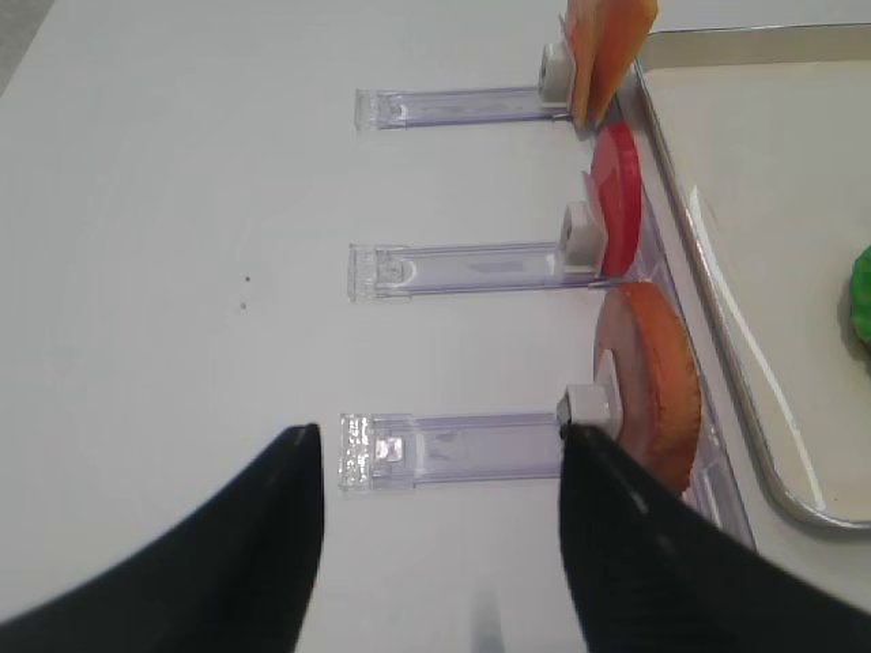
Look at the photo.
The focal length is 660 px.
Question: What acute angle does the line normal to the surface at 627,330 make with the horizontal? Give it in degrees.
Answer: 4 degrees.

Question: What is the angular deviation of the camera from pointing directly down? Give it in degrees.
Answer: 33 degrees.

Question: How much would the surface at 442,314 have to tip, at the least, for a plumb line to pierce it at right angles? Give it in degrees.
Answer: 0 degrees.

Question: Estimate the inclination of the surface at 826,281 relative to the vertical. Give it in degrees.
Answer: 89 degrees.

